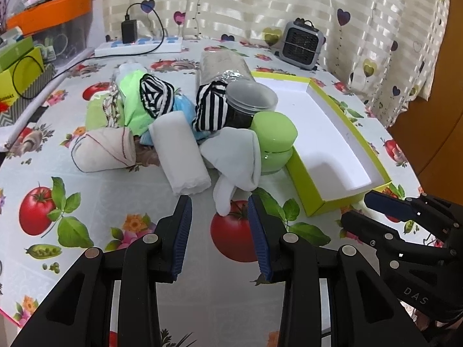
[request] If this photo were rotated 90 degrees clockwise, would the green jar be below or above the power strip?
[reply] below
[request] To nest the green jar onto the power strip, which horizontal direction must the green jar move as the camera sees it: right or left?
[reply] left
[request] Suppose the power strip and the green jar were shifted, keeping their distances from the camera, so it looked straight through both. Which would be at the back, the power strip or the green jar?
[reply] the power strip
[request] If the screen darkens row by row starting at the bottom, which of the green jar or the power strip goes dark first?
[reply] the green jar
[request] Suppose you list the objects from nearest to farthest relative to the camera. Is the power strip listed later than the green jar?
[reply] yes
